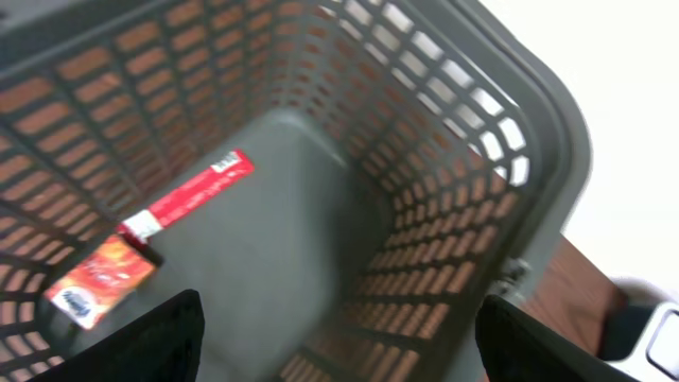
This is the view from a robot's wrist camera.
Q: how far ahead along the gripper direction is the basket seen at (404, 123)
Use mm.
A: About 286 mm.
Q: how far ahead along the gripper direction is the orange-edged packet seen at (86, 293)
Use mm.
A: About 167 mm.
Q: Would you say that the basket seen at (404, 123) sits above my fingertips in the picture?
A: Yes.
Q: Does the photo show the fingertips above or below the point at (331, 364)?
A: In the photo, the fingertips are above the point at (331, 364).
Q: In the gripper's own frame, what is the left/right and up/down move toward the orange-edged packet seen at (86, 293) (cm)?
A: You'd move 23.3 cm left and 14.9 cm down.
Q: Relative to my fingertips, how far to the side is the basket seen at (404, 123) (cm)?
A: Around 6.6 cm right.
